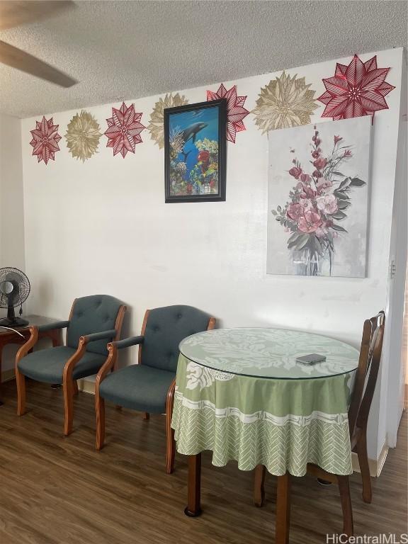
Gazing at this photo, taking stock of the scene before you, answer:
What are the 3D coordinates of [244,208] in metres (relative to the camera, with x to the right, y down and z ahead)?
(0.28, -0.44, 2.89)

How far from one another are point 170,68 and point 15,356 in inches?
117

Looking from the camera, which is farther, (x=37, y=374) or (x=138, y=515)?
(x=37, y=374)

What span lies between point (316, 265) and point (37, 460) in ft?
7.01

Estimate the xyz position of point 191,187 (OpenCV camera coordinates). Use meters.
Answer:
(-0.09, -0.63, 3.07)

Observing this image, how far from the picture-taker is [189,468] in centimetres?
207

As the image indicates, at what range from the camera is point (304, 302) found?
271cm

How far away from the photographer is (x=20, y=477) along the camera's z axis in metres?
2.41

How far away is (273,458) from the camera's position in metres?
1.76

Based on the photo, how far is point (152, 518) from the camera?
208 cm

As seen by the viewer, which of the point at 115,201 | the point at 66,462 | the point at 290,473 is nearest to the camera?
the point at 290,473

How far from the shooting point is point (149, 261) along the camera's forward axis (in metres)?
3.34

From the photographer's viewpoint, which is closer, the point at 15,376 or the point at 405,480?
the point at 405,480

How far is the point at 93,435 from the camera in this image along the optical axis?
2.91m

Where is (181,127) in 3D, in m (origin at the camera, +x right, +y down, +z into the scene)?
(-0.17, -1.07, 3.07)

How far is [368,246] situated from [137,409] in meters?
1.70

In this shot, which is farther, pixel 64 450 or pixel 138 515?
pixel 64 450

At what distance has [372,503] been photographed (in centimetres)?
222

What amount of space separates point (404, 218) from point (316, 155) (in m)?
0.71

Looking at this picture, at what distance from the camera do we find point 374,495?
90.3 inches

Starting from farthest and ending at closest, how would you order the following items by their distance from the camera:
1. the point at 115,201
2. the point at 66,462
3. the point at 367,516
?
the point at 115,201 > the point at 66,462 > the point at 367,516

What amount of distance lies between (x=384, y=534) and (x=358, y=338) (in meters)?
1.02

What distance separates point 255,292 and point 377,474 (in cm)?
133
